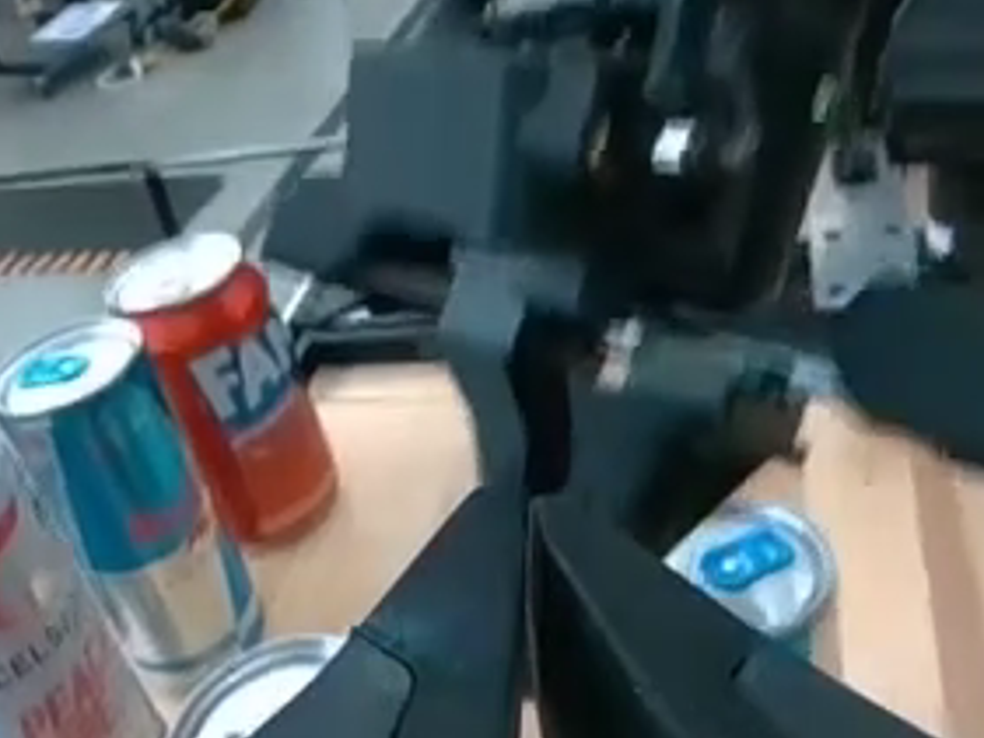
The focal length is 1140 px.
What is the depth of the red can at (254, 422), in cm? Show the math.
Physical size ≈ 13.0 cm
Endpoints: (161, 245), (310, 527)
Apparent size = √((310 - 161)² + (527 - 245)²) = 319 px
Depth = focal length · physical size / apparent size = 1140 · 13.0 / 319 = 46.5 cm
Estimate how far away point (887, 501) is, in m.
0.477
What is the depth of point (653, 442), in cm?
21.7
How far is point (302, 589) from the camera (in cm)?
45.1
